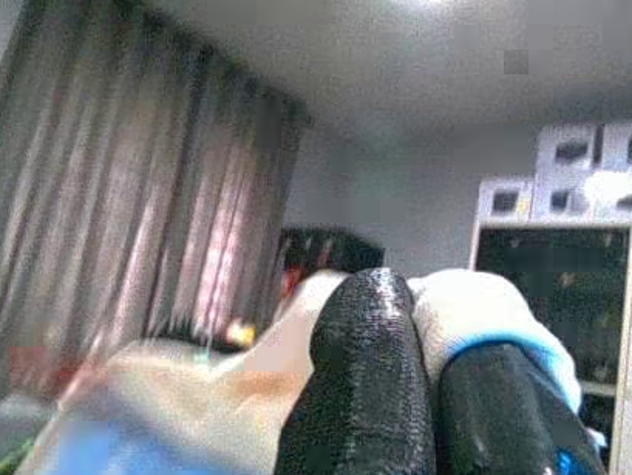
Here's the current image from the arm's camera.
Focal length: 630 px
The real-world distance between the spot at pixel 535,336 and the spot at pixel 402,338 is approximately 0.017 m.
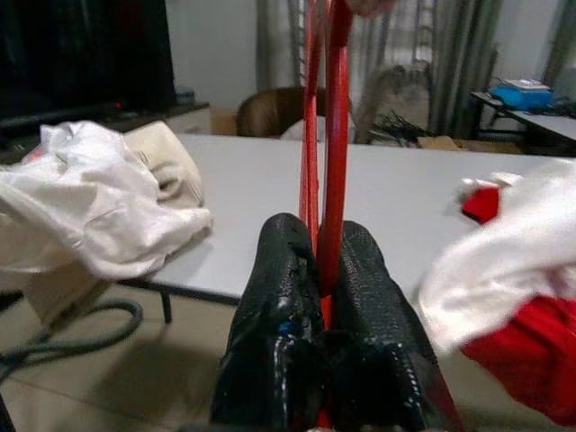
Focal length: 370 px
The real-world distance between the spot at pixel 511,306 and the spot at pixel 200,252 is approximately 0.312 m.
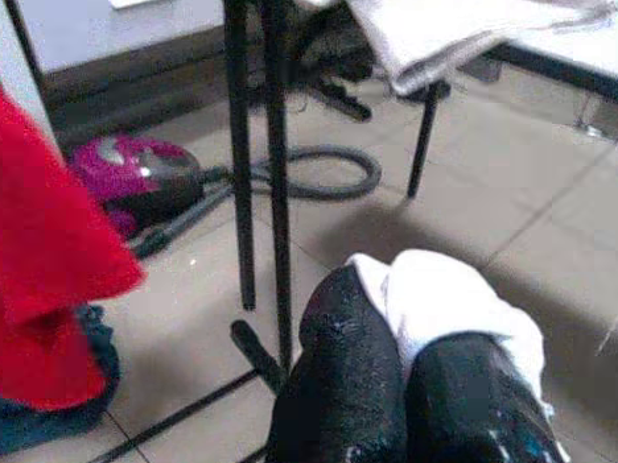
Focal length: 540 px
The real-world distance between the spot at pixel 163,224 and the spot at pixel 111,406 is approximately 0.504 m.
